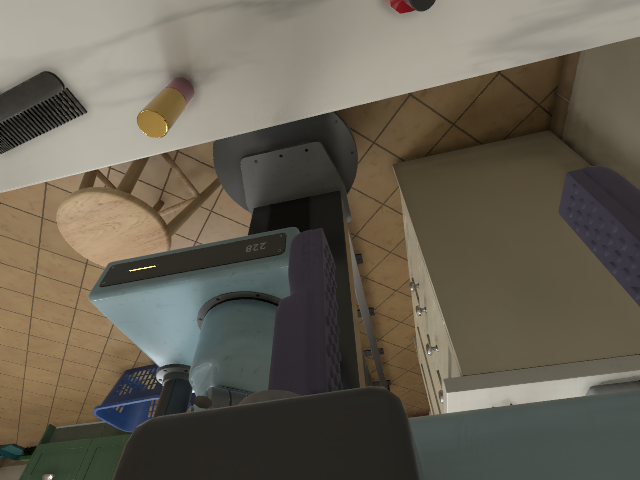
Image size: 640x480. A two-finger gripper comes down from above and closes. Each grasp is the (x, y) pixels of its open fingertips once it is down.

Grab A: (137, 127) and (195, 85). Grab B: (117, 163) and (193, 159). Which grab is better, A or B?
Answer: A

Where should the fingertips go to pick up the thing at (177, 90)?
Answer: [[141, 85], [190, 127]]

